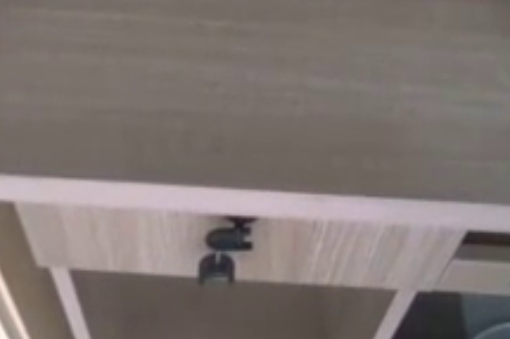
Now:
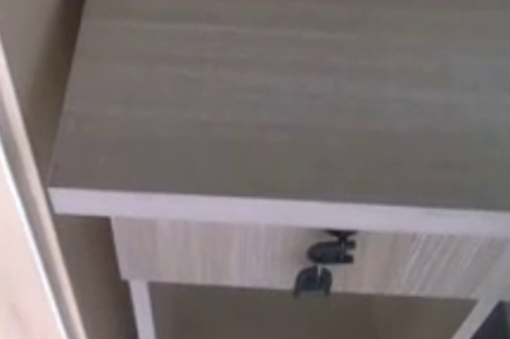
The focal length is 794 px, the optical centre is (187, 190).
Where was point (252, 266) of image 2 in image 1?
[161, 253]
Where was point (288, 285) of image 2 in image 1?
[194, 272]
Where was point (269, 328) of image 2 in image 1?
[220, 321]
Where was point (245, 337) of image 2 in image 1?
[196, 331]
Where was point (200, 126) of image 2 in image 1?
[98, 112]
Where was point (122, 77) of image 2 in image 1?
[25, 63]
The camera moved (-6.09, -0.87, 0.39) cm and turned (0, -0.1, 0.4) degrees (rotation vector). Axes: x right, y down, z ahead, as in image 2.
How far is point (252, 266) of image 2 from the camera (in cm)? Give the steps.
Same point in image 1: (161, 253)
Lens distortion: small
With the camera's turn undone = (161, 253) rotated by (0, 0.1, -0.4) degrees = (163, 253)
Parallax in x = 163 - 252 = -89 px
Pixels from centre = 163 - 187 = -24 px
Depth = (focal length * move right - pixels from centre * move ahead) / parallax = (794 * (-6.09) - (-24) * 0.39) / (-89) = (-4835.46 - (-9.36)) / (-89) = -4826.1 / (-89) = 54.2 cm
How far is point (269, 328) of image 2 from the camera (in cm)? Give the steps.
Same point in image 1: (220, 321)
Lens distortion: small
With the camera's turn undone = (220, 321) rotated by (0, 0.1, -0.4) degrees = (222, 321)
Parallax in x = 222 - 269 = -47 px
Pixels from centre = 222 - 187 = 35 px
Depth = (focal length * move right - pixels from centre * move ahead) / parallax = (794 * (-6.09) - 35 * 0.39) / (-47) = (-4835.46 - 13.65) / (-47) = -4849.11 / (-47) = 103.2 cm
